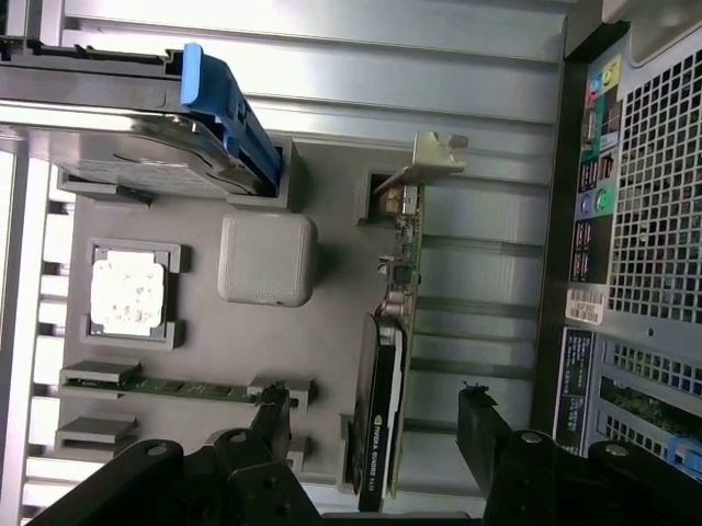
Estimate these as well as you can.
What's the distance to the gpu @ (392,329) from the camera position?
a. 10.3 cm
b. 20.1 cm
b
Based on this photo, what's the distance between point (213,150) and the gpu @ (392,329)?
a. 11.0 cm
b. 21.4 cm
a
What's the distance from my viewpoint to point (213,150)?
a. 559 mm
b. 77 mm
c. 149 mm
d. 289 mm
c
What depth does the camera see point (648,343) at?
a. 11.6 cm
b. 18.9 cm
b
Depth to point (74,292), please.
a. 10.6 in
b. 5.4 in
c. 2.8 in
a
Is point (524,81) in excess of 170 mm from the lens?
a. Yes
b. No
a
